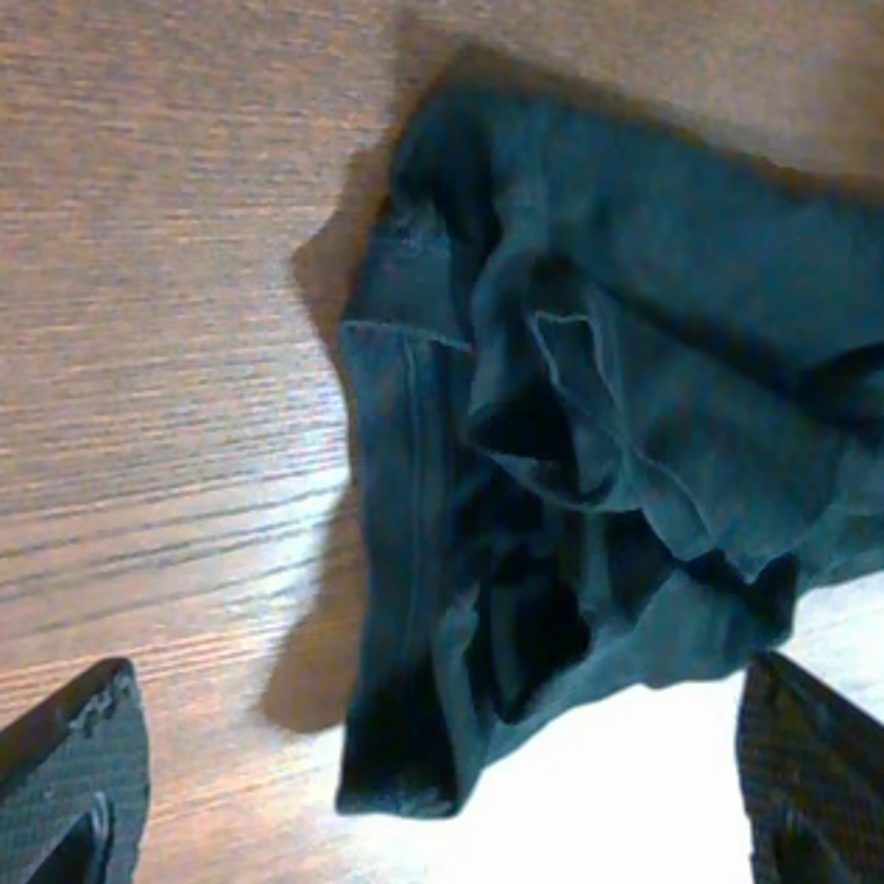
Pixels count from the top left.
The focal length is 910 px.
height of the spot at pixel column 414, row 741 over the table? roughly 0.7 inches
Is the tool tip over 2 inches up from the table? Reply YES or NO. YES
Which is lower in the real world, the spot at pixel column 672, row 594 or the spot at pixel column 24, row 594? the spot at pixel column 24, row 594
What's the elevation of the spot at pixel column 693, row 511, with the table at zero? roughly 1.5 inches
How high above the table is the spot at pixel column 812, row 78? roughly 0.0 inches
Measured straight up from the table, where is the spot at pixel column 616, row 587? roughly 1.7 inches
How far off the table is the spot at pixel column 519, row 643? roughly 1.3 inches
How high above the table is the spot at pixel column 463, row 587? roughly 0.9 inches
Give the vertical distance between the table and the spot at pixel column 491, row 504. roughly 0.6 inches
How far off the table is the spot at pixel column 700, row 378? roughly 1.0 inches
